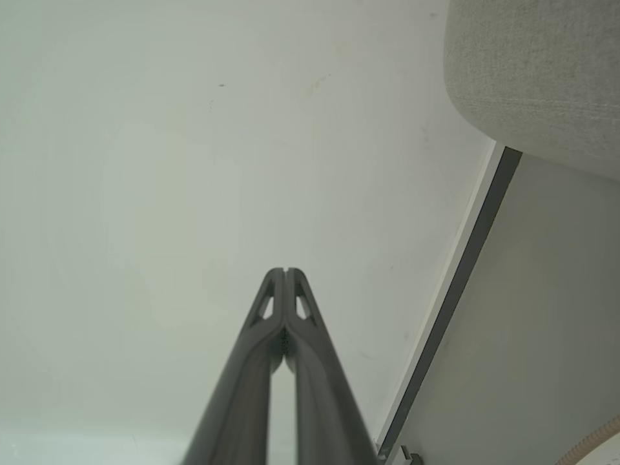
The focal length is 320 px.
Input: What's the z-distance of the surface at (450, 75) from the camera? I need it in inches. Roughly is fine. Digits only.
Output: 13
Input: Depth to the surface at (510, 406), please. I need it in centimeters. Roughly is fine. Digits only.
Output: 58
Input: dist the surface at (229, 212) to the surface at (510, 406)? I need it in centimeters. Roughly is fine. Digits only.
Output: 63
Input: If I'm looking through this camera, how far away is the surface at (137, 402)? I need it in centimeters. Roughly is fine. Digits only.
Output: 78
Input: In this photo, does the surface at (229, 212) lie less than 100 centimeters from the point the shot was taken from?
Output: Yes
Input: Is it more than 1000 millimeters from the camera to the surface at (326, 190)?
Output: No
